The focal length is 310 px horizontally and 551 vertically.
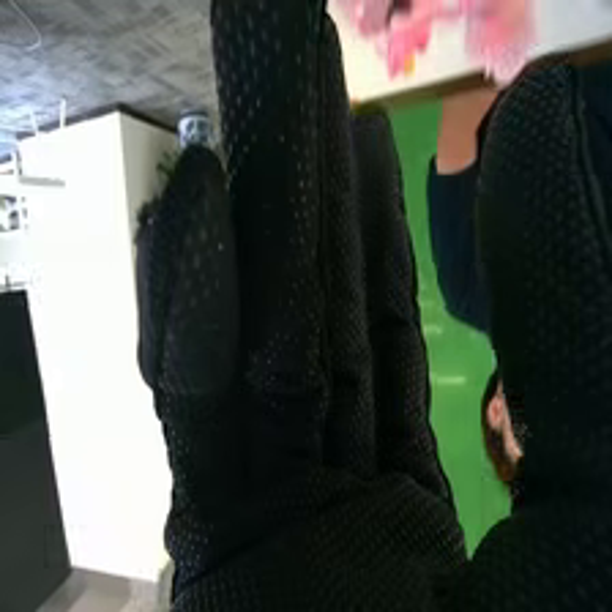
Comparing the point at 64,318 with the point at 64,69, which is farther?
the point at 64,318

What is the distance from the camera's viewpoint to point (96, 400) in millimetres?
2740

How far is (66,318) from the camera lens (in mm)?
2721

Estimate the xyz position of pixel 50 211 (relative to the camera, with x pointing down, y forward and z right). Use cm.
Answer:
(-45.5, 266.1, -224.7)

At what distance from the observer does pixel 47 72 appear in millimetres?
1932

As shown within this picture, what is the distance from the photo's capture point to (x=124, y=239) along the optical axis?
101.91 inches

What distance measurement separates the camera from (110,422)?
2738 millimetres

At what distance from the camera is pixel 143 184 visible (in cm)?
265.7

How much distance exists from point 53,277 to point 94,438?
0.881 m

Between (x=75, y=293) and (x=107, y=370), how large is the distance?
0.475 m

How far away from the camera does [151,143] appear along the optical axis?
2.706m

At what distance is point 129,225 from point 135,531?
155.6cm

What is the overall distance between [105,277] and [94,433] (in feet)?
2.687

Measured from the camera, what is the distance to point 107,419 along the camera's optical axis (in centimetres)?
274.0

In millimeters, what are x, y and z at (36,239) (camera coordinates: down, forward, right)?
(-326, 2702, -2401)

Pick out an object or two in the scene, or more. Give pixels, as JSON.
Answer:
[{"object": "pink flowers", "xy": [498, 31]}]
